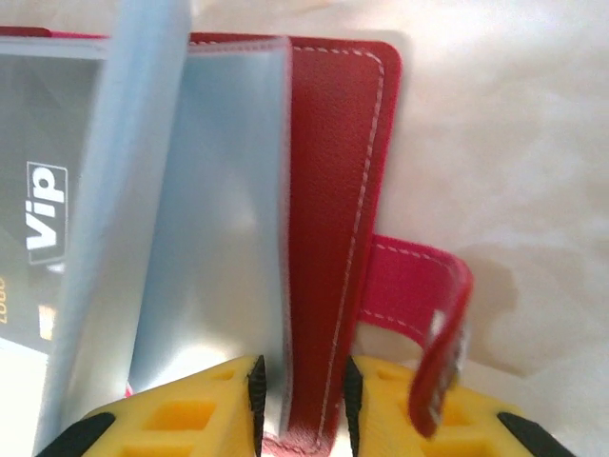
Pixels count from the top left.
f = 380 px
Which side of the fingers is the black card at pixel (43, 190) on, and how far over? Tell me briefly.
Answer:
Around 0.07 m to the left.
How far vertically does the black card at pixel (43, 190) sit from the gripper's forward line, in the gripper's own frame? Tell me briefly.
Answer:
You need 0.04 m up.
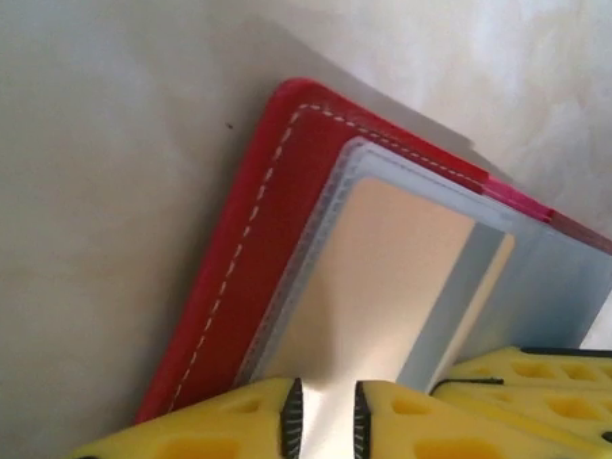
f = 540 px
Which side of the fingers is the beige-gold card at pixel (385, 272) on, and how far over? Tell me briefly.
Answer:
Around 0.01 m to the right.
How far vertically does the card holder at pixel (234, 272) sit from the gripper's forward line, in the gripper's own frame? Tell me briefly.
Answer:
You need 0.03 m up.
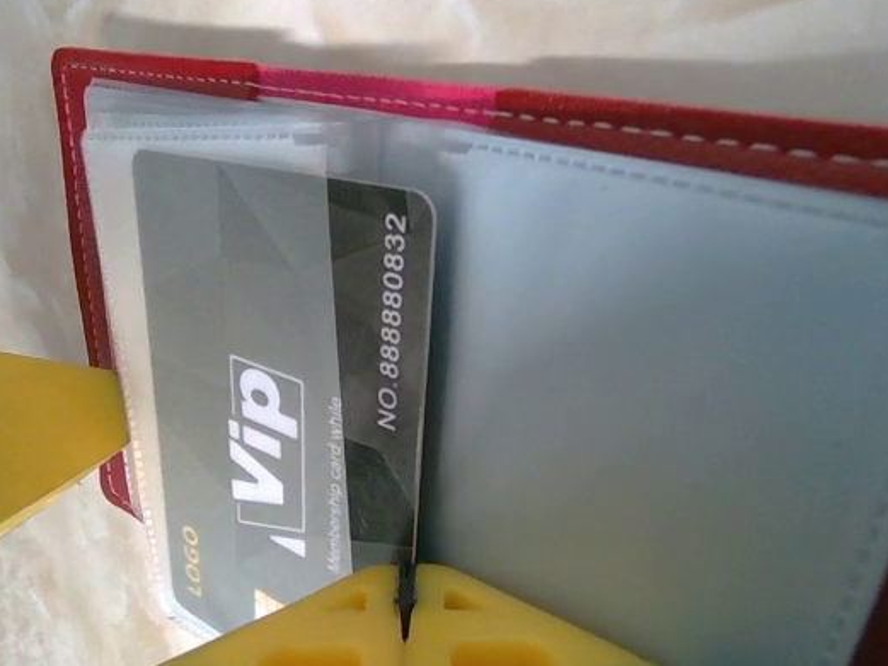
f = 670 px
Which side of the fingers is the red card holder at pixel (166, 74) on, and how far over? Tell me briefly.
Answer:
Around 0.04 m to the left.
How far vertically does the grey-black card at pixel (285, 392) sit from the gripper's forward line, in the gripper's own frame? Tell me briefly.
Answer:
You need 0.03 m up.
